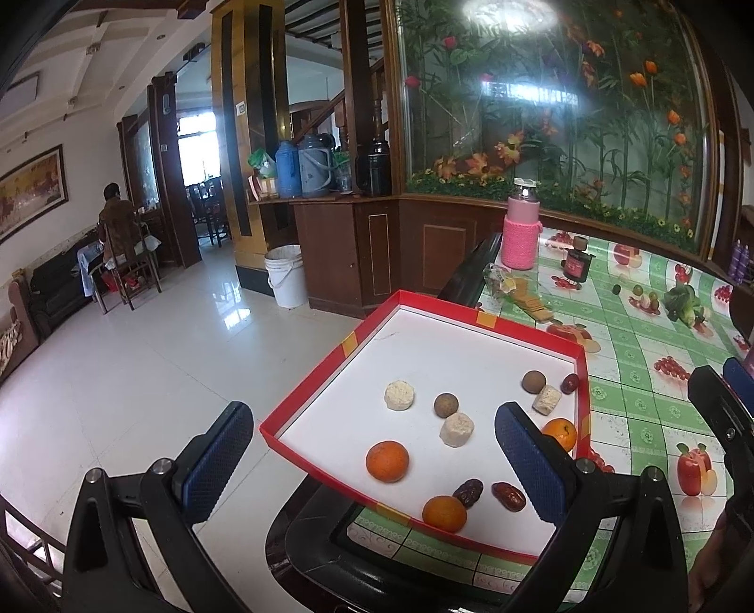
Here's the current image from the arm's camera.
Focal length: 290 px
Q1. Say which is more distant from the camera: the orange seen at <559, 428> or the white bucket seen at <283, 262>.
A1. The white bucket.

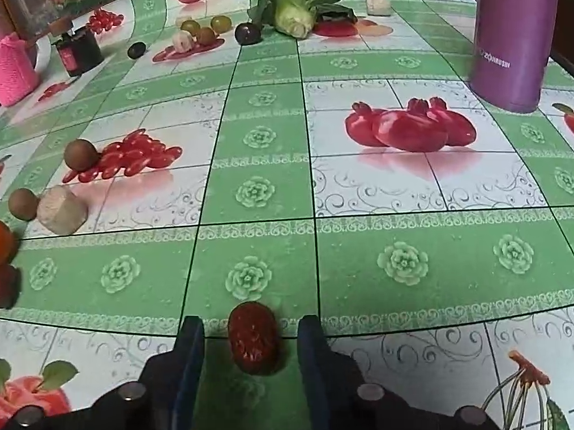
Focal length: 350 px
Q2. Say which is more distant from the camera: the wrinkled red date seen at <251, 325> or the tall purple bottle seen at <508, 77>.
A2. The tall purple bottle.

